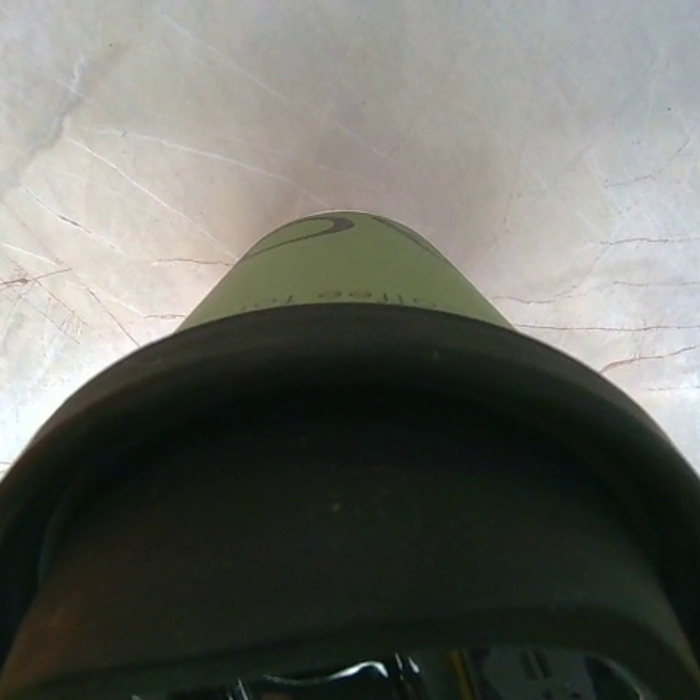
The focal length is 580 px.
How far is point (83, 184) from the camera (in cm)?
14.9
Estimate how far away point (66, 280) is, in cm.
16.0
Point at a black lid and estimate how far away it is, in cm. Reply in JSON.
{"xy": [349, 540], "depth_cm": 4.7}
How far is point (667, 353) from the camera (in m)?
0.172
